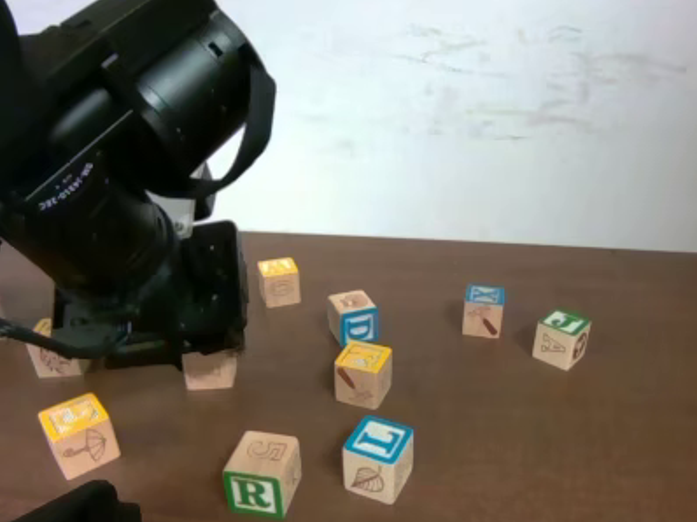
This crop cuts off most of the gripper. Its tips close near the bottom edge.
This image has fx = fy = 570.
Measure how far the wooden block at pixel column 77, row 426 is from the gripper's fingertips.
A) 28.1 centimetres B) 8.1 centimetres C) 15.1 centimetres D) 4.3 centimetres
A

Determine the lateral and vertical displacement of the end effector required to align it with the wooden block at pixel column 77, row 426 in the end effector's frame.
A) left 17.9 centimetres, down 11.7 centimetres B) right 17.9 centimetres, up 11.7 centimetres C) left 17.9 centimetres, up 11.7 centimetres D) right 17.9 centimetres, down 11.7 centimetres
A

